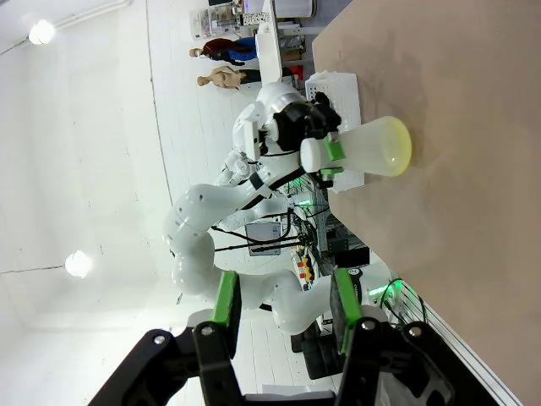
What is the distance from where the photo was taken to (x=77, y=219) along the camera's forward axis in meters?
4.293

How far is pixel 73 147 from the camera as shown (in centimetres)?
400.1

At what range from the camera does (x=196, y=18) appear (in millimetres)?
3750

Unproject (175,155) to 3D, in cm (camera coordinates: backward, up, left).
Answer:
(-428.9, 77.1, 140.8)

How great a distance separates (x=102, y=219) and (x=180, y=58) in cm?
273.4

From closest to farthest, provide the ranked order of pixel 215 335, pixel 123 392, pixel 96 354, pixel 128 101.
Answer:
pixel 123 392 < pixel 215 335 < pixel 96 354 < pixel 128 101

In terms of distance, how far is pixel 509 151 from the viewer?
0.266 meters

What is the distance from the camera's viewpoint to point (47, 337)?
3.440 meters

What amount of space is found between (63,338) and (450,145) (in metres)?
4.930

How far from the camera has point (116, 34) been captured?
365.6 cm

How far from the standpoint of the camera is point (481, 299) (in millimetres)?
337

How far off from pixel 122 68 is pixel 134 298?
3479mm

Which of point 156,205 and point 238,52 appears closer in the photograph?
point 238,52

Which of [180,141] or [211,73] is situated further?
[180,141]

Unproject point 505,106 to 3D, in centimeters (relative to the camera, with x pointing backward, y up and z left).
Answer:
(-25.5, 11.2, -25.8)

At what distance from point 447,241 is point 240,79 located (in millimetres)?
3939

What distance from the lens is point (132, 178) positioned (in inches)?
168.59

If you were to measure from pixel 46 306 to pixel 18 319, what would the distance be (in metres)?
0.615

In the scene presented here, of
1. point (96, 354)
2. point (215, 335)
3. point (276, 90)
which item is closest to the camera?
point (215, 335)

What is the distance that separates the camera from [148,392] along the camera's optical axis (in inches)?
3.30

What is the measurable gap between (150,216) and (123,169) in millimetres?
821

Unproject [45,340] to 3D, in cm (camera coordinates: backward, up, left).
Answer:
(-337.2, -197.0, 338.0)

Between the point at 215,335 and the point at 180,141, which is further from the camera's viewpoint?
the point at 180,141
